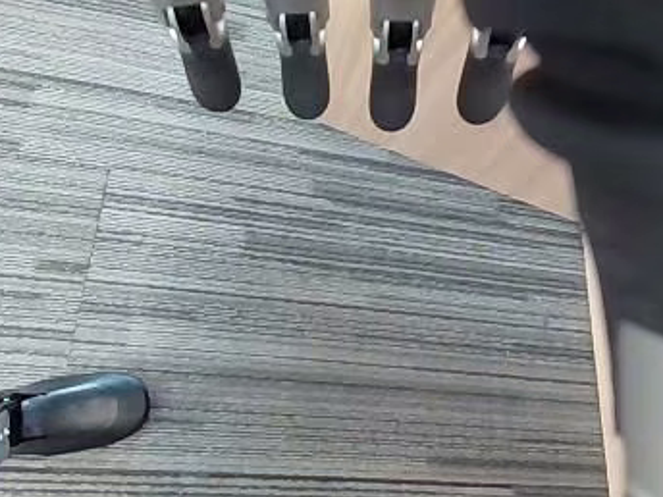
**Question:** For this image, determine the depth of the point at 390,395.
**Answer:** Looks like 587 mm.

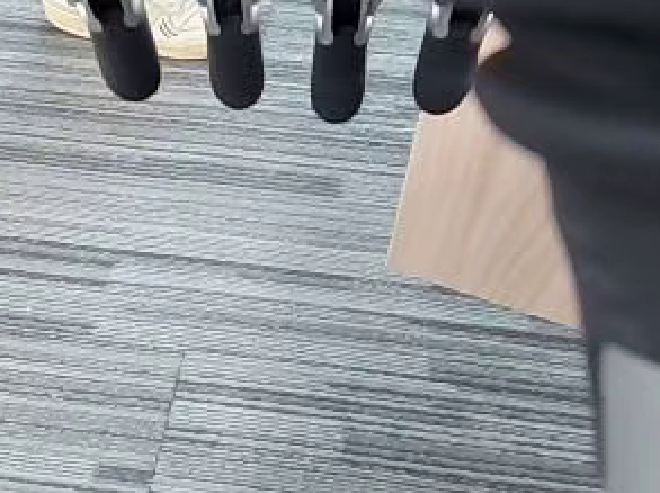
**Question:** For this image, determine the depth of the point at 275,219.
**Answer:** Looks like 674 mm.

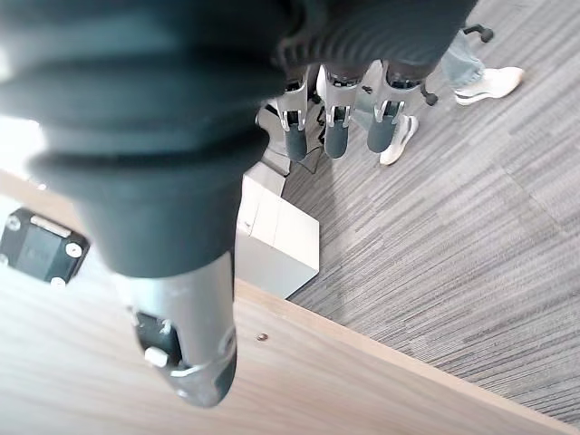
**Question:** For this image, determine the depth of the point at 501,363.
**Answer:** Looks like 789 mm.

